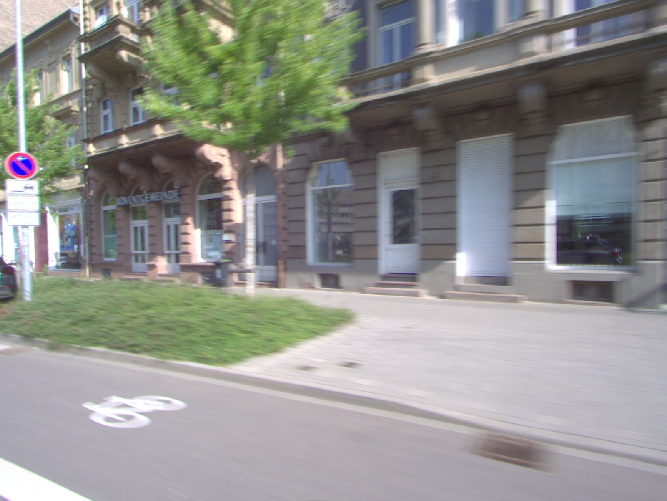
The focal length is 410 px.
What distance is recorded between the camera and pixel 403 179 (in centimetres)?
1159

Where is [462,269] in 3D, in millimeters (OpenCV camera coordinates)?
(3318, 461, 10691)

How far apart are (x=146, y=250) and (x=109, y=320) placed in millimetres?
11712

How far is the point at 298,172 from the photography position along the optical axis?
12.9 m

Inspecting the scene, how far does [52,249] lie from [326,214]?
16527 millimetres

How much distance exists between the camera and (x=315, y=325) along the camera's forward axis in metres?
7.30

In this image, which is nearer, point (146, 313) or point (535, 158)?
point (146, 313)

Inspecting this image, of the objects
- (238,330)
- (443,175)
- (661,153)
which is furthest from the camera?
(443,175)

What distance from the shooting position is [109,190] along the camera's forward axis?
63.0 ft

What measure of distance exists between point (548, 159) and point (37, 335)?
10.8 metres

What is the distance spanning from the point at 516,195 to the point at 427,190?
2.12 metres

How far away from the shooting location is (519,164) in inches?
383

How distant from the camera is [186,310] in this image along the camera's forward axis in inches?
270

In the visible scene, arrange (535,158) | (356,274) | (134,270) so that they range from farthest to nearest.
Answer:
(134,270) → (356,274) → (535,158)

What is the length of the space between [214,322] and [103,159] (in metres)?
13.9

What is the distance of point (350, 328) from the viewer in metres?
7.51

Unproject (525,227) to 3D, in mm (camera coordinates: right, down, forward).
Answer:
(4441, -502, 9708)

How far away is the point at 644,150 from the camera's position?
8.64 metres

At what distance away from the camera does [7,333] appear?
24.1 feet

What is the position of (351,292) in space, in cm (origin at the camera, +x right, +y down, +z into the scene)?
(52, 118, 1196)

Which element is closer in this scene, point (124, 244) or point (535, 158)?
point (535, 158)

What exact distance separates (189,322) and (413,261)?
699cm

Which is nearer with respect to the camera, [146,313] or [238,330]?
[238,330]
